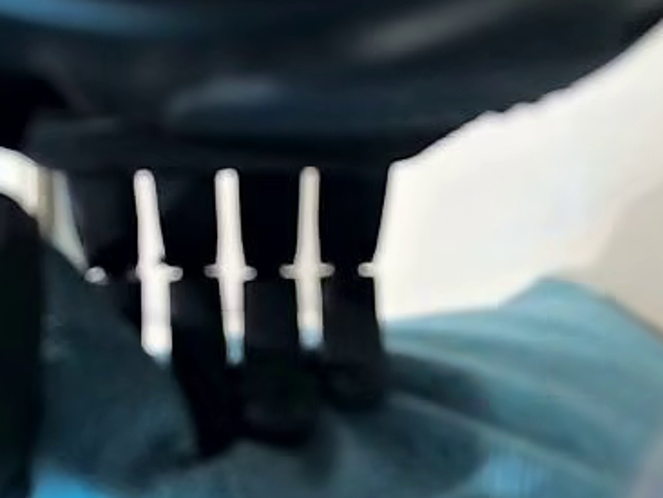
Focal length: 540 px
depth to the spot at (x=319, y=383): 11.8 cm
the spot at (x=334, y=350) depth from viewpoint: 12.5 cm
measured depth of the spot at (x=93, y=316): 9.4 cm
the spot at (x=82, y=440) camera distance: 8.6 cm
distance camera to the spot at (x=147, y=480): 8.7 cm
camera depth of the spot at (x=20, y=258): 7.2 cm
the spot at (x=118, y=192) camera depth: 11.2 cm
